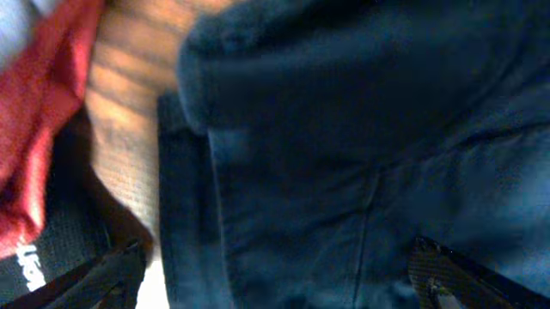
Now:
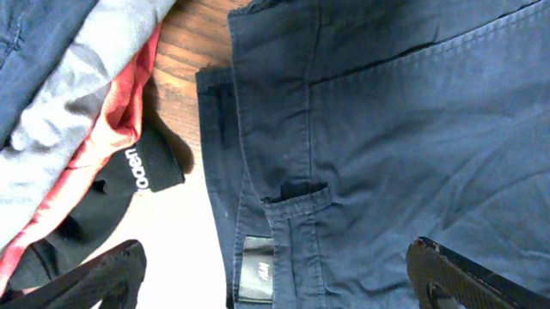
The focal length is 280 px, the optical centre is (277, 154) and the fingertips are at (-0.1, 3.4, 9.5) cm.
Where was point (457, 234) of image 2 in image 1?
out of view
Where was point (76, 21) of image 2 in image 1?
out of view
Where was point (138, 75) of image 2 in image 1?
[49, 104]
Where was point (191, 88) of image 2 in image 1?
[149, 129]
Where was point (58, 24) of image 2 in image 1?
out of view
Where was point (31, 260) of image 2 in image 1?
out of view
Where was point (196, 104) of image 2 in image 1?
[156, 155]
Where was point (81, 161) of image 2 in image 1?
out of view
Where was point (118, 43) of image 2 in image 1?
out of view
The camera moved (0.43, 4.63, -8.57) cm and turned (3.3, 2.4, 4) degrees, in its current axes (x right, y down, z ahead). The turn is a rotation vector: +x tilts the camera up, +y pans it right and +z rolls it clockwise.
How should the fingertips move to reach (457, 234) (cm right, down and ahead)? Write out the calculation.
Match in image 1: out of view, so can't triangulate
Estimated depth ≈ 21.8 cm
Right of the camera ≈ 14.2 cm
Down from the camera ≈ 6.3 cm
From the fingertips = (right, down, depth) - fingertips = (14.2, 6.3, 21.8) - (-0.1, 3.4, 9.5) = (14.3, 2.9, 12.3) cm
Between the fingers? no
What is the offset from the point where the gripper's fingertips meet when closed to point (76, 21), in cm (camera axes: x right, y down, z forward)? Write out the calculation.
Match in image 1: out of view, so can't triangulate
Estimated depth ≈ 14.3 cm
Right of the camera ≈ -10.4 cm
Down from the camera ≈ -6.9 cm
From the fingertips = (right, down, depth) - fingertips = (-10.4, -6.9, 14.3) - (-0.1, 3.4, 9.5) = (-10.3, -10.3, 4.8) cm
Between the fingers? no
